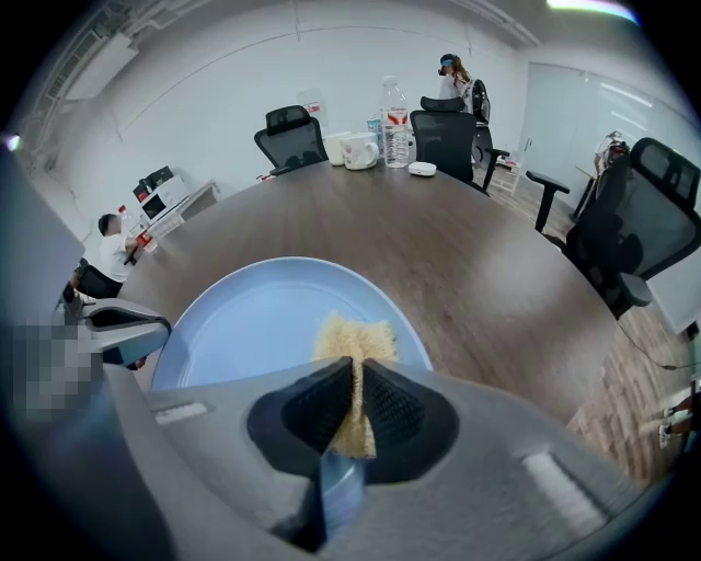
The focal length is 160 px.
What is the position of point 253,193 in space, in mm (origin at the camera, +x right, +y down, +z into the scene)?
(-335, -275, 468)

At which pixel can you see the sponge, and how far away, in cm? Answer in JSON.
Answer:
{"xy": [353, 335], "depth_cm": 12.4}

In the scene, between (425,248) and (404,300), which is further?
(425,248)

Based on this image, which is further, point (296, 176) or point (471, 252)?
point (296, 176)

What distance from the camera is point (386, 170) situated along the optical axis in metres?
0.394

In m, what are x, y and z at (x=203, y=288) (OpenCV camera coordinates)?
(-0.238, 0.019, 0.208)

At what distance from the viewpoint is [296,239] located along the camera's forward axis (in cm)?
24.2

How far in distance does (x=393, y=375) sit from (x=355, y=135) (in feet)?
1.765

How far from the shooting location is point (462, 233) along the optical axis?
199 mm

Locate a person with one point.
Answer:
(111,258)

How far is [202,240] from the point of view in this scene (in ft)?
1.057

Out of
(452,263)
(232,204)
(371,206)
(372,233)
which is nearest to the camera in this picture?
(452,263)

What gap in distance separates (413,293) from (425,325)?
35 millimetres

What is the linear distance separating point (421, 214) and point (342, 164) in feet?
1.250

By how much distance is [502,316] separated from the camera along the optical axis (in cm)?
12.2

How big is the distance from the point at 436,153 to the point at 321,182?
128.5cm

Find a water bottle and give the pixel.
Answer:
(390, 107)

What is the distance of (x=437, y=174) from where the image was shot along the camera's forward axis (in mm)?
346

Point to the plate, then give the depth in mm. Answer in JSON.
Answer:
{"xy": [253, 318], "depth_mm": 155}

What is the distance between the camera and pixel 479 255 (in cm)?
17.1

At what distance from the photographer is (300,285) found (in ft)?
0.530
